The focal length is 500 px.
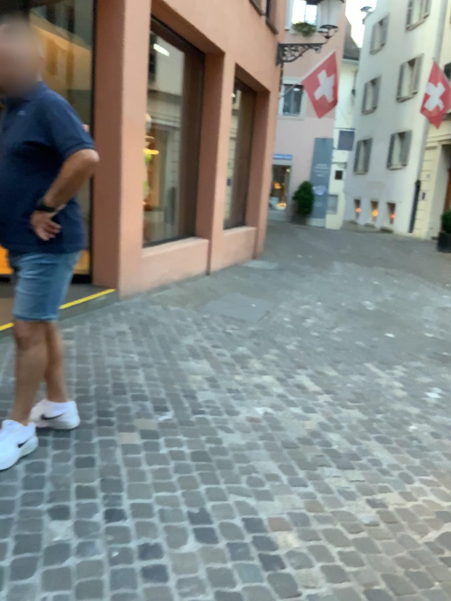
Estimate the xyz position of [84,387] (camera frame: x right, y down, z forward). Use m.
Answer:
(-0.81, 0.54, 2.89)

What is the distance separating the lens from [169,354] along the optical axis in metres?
3.66

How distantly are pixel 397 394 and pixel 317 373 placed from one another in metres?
0.59

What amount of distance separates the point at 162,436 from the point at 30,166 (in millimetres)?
1365

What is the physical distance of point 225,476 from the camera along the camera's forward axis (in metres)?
2.20

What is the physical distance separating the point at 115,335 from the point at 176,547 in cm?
235

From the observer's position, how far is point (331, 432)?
113 inches

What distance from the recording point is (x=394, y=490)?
2.36m

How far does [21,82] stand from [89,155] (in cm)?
37

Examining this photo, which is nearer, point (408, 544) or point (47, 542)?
point (47, 542)

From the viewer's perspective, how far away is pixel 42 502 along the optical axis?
183cm

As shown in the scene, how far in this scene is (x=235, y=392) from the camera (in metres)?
3.20

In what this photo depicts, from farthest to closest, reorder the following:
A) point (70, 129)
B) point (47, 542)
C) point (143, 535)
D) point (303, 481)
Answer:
point (303, 481) > point (70, 129) > point (143, 535) > point (47, 542)

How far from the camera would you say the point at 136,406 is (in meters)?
2.74

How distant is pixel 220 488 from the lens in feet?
6.90

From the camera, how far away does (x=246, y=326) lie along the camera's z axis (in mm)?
4742

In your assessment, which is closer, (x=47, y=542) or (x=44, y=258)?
(x=47, y=542)

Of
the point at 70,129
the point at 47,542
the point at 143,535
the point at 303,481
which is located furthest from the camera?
the point at 303,481

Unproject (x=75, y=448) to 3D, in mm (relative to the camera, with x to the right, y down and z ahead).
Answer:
(-663, 686, 2227)

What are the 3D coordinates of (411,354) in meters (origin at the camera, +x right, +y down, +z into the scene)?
(1.73, 0.56, 4.66)

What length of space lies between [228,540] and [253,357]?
2.22 metres

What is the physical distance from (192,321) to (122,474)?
2.56 metres

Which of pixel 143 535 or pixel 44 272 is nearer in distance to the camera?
pixel 143 535
